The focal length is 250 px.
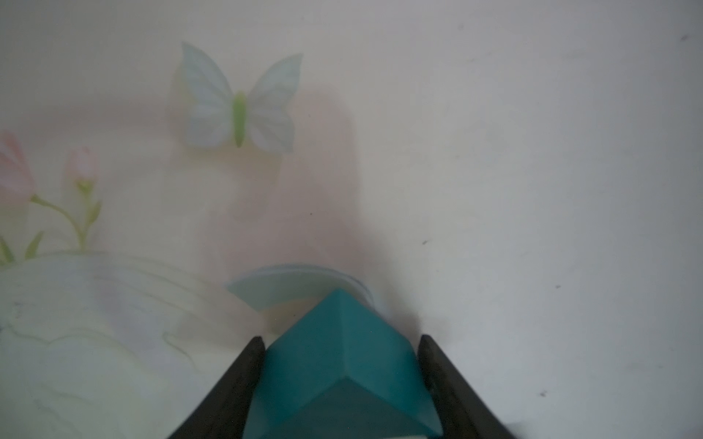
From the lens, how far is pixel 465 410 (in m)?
0.062

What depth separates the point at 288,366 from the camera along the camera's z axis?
0.268 feet

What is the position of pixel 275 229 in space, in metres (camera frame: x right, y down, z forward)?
(-0.026, 0.006, 0.094)

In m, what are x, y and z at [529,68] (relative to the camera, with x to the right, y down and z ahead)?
(0.064, -0.046, 0.085)

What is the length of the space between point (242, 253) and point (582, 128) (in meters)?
0.132

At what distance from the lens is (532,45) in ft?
0.274

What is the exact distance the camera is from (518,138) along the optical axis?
88 millimetres

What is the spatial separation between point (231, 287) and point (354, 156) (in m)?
0.068

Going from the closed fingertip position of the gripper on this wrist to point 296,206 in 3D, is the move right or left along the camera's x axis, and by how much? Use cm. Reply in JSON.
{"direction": "left", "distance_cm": 1.8}

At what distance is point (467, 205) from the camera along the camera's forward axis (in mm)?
92

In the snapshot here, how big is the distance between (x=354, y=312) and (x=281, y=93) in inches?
3.02

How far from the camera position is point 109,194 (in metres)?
0.093

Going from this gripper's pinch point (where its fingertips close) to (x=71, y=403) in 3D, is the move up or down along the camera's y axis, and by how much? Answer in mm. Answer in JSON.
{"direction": "down", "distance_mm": 28}

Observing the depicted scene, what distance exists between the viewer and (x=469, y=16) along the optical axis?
8.2 cm

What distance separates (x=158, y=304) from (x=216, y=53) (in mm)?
93

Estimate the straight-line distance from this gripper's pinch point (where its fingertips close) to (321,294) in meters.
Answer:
0.022

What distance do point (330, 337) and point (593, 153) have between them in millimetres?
111

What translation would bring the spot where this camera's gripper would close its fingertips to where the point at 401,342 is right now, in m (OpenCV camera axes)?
(0.022, -0.004, 0.000)

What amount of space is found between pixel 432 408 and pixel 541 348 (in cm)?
5.6

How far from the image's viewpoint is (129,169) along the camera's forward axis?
3.60 inches

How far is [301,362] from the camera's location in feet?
0.259

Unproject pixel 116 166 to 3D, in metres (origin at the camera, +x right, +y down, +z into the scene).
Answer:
(-0.084, -0.016, 0.091)
